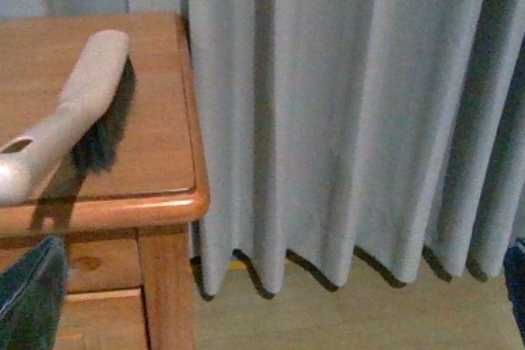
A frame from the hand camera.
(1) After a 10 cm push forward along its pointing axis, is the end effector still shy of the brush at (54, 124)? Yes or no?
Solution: yes
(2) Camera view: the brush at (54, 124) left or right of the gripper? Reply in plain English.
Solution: Relative to my fingers, the brush at (54, 124) is on my left.
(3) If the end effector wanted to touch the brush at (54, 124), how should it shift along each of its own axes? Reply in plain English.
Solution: In the gripper frame, the offset from the fingertips to the brush at (54, 124) is 11.6 cm left, 8.3 cm down and 20.3 cm forward.
